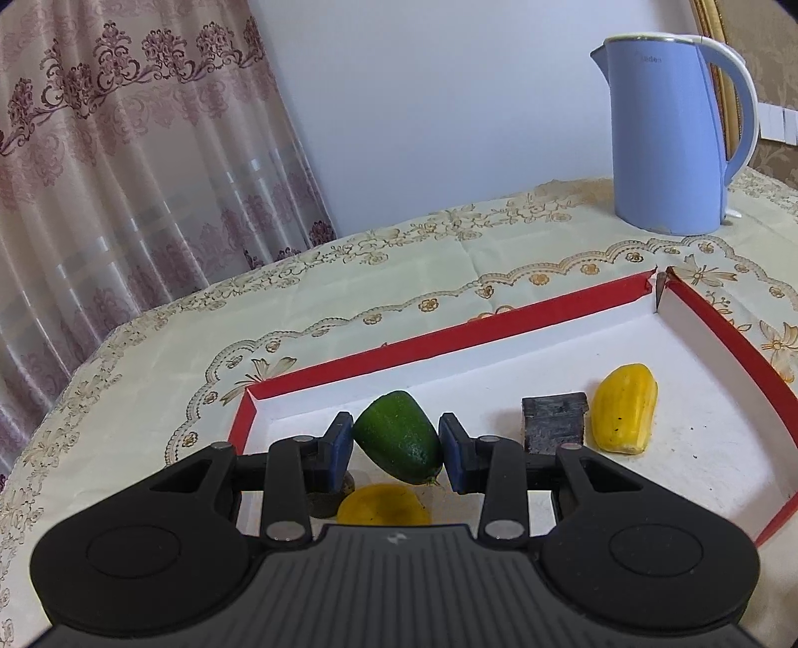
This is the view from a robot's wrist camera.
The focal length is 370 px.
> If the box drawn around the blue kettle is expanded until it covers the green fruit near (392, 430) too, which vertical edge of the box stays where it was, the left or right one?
Right
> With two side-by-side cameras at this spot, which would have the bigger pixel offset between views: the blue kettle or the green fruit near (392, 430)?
The green fruit
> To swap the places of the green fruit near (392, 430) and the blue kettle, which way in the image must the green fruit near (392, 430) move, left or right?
Right
